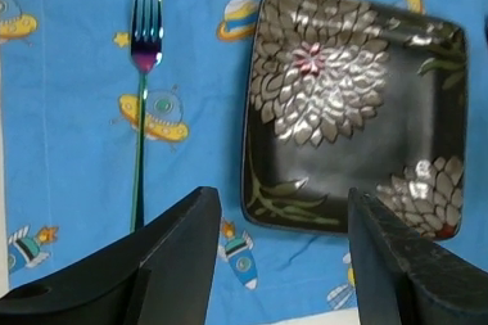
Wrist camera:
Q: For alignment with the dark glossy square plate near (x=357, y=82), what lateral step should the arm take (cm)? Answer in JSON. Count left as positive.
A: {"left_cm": -5.6}
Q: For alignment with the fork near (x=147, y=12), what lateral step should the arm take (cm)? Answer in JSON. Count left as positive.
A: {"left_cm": 11.1}
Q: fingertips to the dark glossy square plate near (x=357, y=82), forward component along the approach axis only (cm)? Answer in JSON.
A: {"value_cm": 22.8}
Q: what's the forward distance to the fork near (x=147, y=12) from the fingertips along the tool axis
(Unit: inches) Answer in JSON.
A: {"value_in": 9.5}
